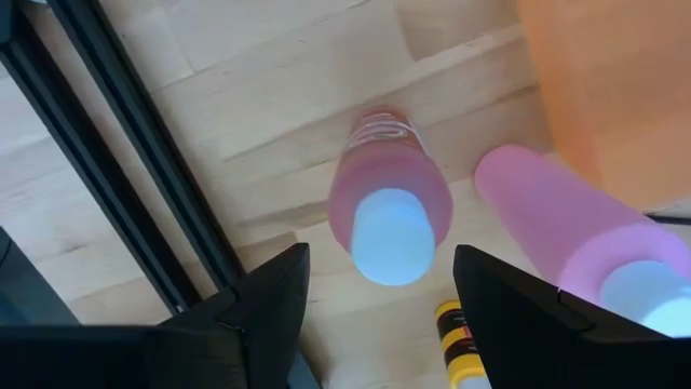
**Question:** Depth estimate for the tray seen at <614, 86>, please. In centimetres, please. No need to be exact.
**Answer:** I'd say 24 centimetres.

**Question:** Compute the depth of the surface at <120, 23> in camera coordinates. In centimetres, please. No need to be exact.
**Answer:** The camera is 24 centimetres from the surface at <120, 23>.

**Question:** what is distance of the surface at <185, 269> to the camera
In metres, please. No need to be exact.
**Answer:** That's 0.32 metres.

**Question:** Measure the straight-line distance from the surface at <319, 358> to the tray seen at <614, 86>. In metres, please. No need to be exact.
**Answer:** About 0.34 metres, straight-line.

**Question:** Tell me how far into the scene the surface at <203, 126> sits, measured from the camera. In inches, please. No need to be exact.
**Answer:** Roughly 11 inches.

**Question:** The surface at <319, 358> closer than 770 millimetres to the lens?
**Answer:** yep

